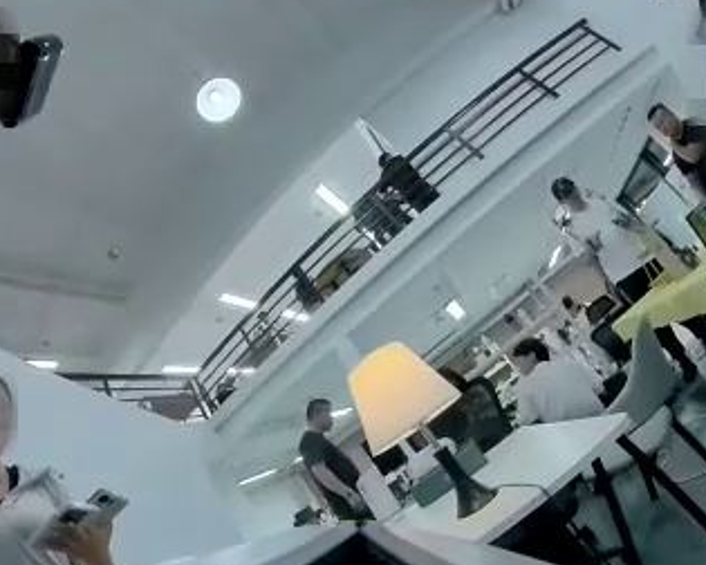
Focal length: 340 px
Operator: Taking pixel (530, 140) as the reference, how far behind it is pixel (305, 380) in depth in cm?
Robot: 91 cm
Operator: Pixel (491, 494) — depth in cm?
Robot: 51 cm
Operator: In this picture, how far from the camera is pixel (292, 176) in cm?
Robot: 538 cm
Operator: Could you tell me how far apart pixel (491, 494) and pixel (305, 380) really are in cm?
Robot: 402 cm
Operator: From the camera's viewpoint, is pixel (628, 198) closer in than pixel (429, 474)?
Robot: no
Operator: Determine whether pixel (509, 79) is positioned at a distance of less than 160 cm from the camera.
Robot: no
